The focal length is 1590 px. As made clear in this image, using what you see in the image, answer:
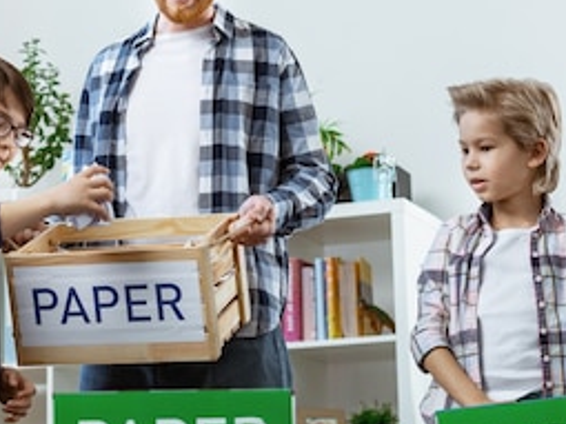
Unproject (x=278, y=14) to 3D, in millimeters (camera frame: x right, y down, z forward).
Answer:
(-12, -523, 4188)

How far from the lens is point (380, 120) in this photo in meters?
4.01

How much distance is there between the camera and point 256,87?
7.11 ft

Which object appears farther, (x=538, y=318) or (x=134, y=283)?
(x=538, y=318)

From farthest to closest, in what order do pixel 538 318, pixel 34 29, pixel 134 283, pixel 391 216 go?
pixel 34 29, pixel 391 216, pixel 538 318, pixel 134 283

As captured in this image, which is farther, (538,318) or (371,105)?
(371,105)

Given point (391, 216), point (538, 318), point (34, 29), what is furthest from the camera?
point (34, 29)

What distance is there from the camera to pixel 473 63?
3.94 metres

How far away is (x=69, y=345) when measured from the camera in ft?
6.47

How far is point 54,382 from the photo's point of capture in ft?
12.7

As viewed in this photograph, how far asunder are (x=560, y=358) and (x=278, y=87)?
617 mm

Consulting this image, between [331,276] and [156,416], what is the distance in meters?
1.87

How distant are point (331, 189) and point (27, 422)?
212 cm

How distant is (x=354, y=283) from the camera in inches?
146

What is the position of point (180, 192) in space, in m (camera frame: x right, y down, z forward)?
(-0.14, -0.03, 2.11)

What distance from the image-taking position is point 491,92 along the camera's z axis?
2.62 metres

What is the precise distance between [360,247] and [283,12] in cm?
69

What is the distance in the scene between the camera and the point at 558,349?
2415 mm

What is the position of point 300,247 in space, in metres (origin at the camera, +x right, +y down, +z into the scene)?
(0.04, 0.09, 3.89)

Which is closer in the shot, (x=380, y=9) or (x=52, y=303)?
(x=52, y=303)

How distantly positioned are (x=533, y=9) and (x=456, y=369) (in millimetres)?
1683

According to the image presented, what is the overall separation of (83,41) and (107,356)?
2482 mm

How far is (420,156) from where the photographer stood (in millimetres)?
3945
